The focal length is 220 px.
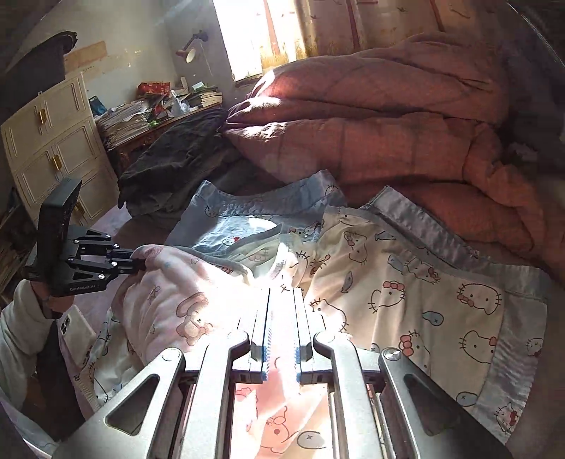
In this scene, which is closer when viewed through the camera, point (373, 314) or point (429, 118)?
point (373, 314)

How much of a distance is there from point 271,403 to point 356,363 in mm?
97

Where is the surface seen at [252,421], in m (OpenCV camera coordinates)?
(-0.021, 0.127, 0.109)

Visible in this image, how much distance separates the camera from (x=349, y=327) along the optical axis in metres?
0.178

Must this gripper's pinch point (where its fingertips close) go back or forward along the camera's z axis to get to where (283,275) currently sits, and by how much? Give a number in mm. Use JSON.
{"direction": "forward", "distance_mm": 77}

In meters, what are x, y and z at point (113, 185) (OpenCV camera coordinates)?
(-1.063, -0.329, 1.032)

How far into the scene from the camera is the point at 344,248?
0.749ft

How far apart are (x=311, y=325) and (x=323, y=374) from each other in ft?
0.091

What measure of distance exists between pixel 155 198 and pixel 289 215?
0.255 m

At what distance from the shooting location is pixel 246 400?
120mm

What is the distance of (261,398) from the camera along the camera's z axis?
0.396ft

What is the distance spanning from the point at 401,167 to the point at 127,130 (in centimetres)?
141.6

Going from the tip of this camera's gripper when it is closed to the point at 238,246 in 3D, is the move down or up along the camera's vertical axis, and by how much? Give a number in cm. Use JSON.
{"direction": "up", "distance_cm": 2.5}

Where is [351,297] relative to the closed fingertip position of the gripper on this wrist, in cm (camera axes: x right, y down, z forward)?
(6.8, 2.3, 7.5)

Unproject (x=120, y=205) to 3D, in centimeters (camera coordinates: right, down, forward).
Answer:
(-40.0, -8.1, 42.3)

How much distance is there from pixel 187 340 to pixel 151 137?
136.9 cm

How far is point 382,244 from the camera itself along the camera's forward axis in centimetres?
24.2

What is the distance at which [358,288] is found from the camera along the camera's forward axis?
21.1 centimetres

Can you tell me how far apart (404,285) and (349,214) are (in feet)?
0.346

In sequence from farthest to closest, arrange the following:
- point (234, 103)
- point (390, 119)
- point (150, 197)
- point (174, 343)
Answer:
point (234, 103) > point (150, 197) > point (390, 119) > point (174, 343)

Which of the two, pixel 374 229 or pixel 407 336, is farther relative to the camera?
pixel 374 229

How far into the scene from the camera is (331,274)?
21.5cm

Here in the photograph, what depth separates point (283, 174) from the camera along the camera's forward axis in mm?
365

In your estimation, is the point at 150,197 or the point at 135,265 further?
the point at 150,197

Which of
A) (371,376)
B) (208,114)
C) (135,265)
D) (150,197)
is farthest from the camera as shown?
(208,114)

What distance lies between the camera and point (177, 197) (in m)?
0.371

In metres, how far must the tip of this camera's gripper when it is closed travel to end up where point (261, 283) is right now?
0.081
